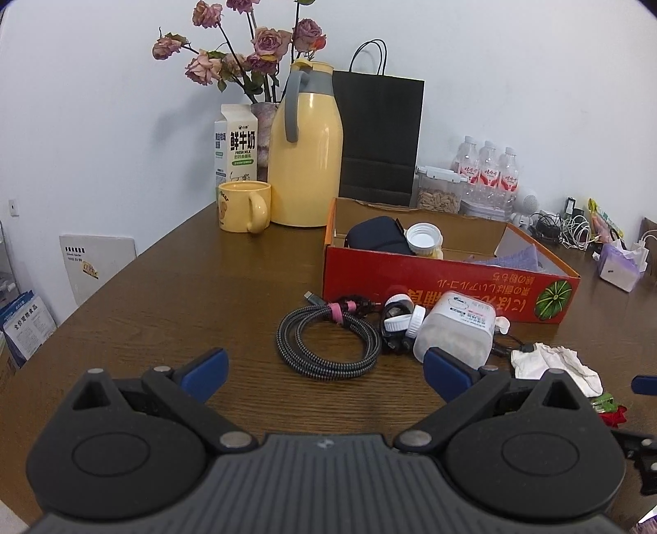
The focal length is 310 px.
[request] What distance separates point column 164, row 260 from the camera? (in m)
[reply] Roughly 0.402 m from the viewpoint.
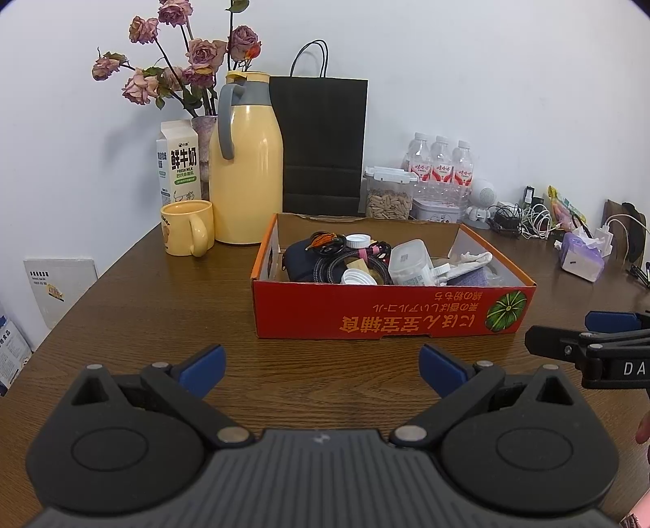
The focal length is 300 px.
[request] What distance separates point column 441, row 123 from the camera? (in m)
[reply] Roughly 0.688 m from the viewpoint.
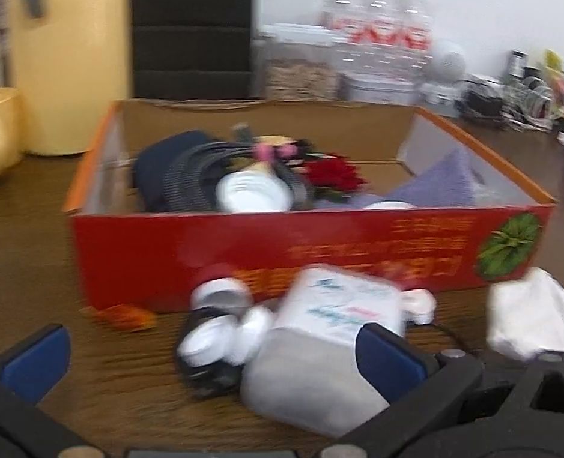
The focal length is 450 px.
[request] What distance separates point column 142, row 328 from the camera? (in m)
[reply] Roughly 0.244 m from the viewpoint.
